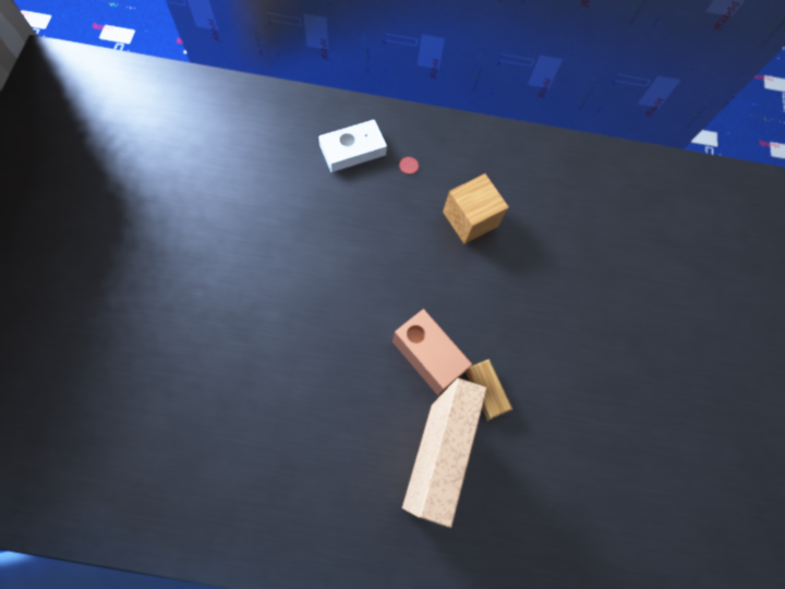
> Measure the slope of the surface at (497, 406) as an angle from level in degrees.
0
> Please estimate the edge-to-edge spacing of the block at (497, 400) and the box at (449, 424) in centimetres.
3.0
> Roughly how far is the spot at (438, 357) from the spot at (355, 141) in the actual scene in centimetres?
28.6
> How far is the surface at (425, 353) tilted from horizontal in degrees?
0
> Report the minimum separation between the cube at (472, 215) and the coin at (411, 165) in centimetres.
6.2
